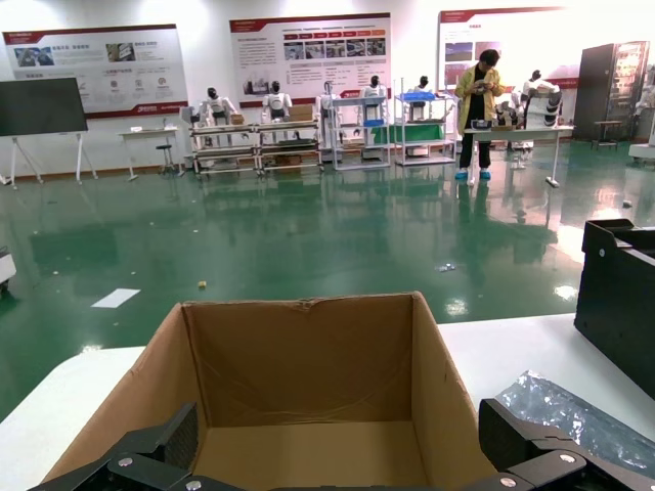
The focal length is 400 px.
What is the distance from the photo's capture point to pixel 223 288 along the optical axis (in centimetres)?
260.2

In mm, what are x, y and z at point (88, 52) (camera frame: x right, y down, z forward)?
(-3578, -2893, 6012)

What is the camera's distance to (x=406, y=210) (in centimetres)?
400.7

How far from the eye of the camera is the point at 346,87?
6.718 meters

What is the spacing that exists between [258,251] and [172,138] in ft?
13.725

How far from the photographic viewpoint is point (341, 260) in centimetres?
296.0

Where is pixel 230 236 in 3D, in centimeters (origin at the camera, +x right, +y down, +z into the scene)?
(-83.3, -6.0, 356.5)

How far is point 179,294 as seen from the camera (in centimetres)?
256.8

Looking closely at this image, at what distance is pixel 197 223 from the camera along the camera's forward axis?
157.15 inches

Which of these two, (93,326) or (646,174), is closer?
(93,326)

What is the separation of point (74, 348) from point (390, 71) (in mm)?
6251

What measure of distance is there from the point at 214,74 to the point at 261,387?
686.5 cm

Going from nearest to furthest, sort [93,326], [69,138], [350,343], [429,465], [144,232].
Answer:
[429,465], [350,343], [93,326], [144,232], [69,138]

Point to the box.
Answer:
(522, 0)

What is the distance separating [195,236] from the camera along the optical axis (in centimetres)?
361.3

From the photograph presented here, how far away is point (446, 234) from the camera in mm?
3303

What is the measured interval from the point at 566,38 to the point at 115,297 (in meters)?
7.372

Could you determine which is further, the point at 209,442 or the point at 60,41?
the point at 60,41
